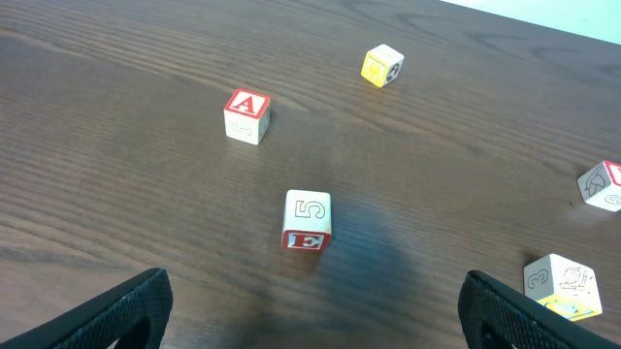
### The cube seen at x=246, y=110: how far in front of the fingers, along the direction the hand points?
17.7 cm.

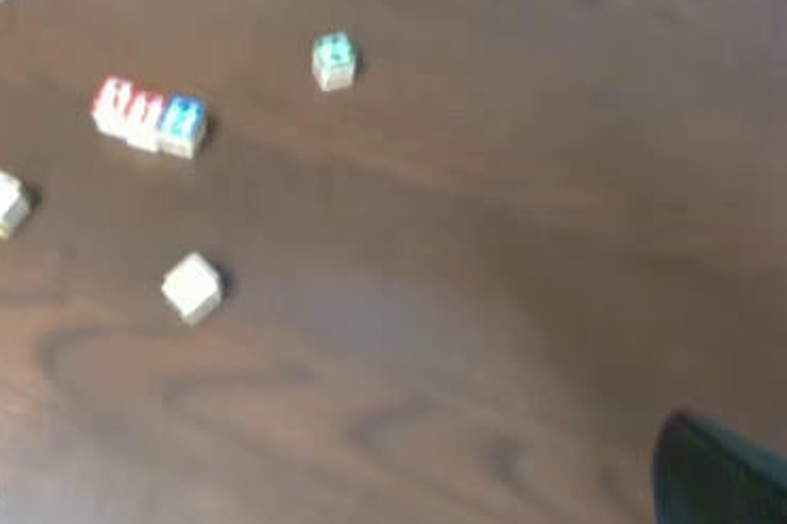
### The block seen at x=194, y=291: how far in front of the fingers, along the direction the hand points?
36.0 cm.

